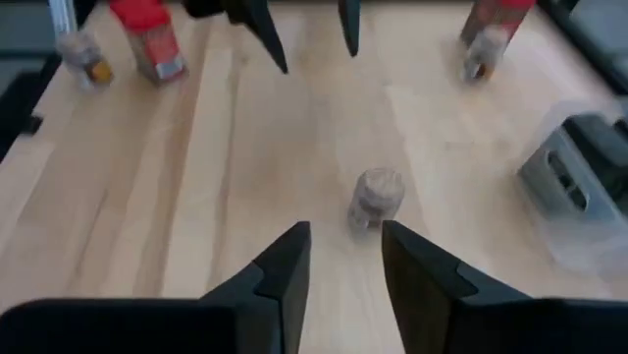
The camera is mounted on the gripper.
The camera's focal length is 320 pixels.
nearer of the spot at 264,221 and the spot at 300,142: The spot at 264,221.
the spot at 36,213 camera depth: 29.1 cm.
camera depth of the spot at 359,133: 36.3 cm.
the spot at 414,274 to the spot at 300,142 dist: 28.6 cm.
